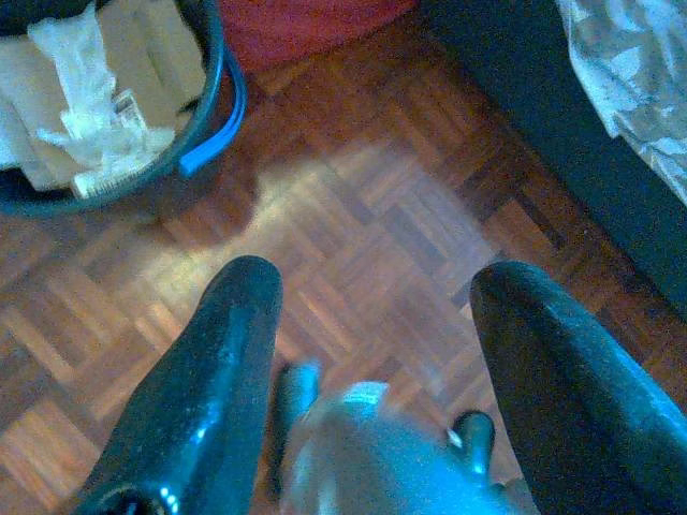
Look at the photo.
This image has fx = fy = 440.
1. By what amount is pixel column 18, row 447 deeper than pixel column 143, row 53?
4.2 inches
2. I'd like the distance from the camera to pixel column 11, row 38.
16.8 inches
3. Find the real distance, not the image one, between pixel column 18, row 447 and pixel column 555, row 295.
29.2 inches
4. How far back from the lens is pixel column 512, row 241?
27.4 inches
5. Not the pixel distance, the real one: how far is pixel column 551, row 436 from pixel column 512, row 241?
26.4 inches
